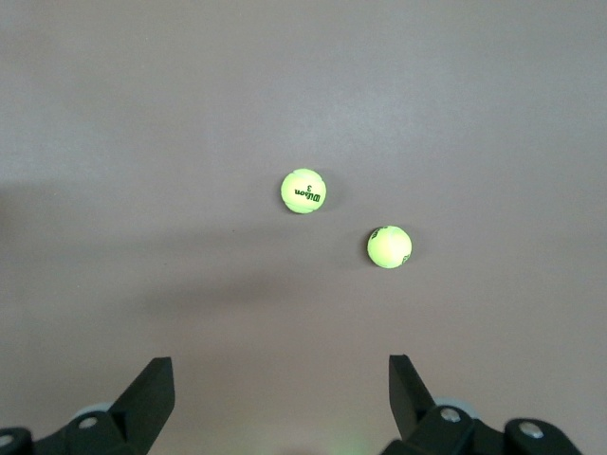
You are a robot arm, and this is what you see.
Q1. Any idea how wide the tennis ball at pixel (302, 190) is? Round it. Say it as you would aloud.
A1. Seven centimetres

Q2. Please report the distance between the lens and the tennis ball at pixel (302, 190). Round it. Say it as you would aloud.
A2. Fifty-four centimetres

